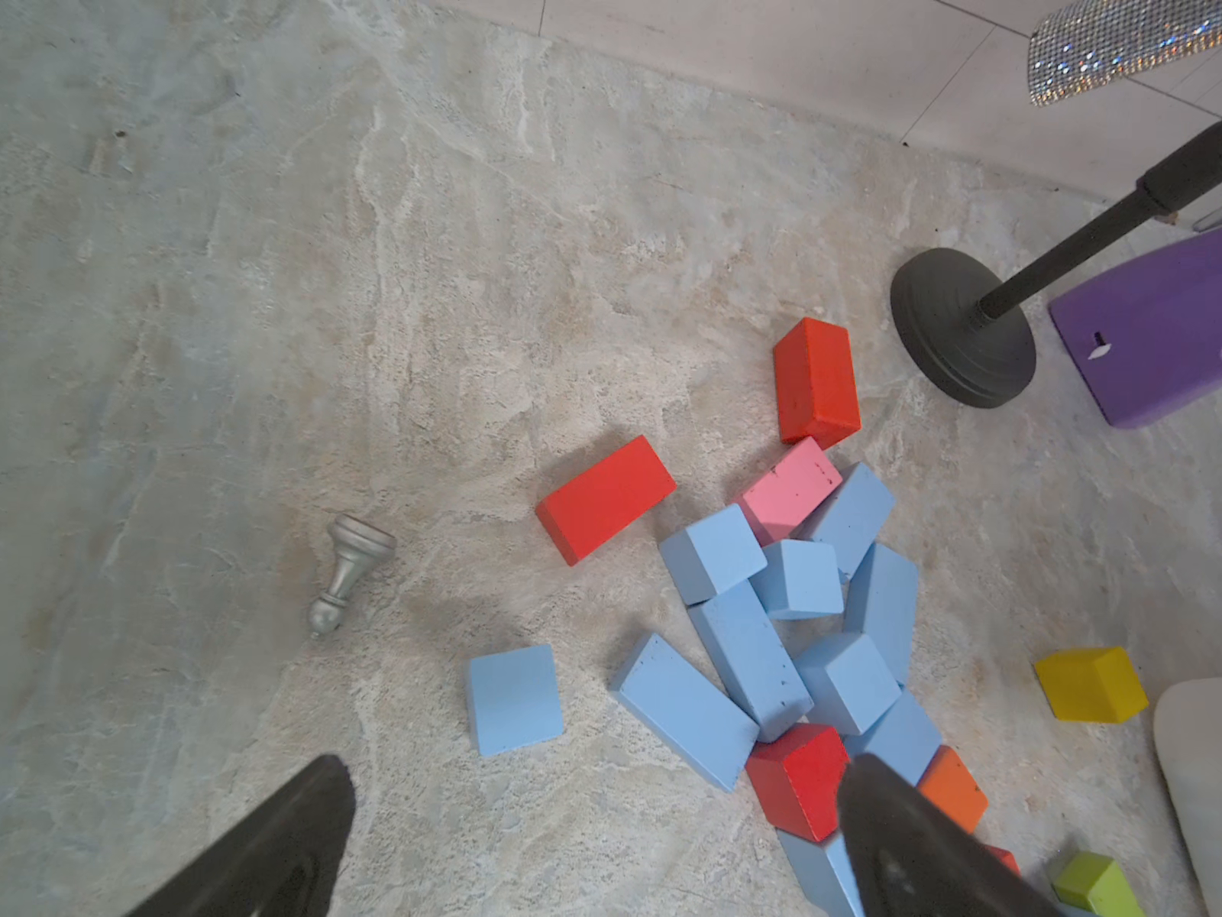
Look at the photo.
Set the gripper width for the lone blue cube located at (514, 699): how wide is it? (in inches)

1.2 in

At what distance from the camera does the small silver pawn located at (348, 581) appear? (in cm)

18.5 cm

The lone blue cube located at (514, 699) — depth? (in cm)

17.1 cm

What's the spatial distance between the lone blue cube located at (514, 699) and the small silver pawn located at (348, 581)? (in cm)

7.2 cm

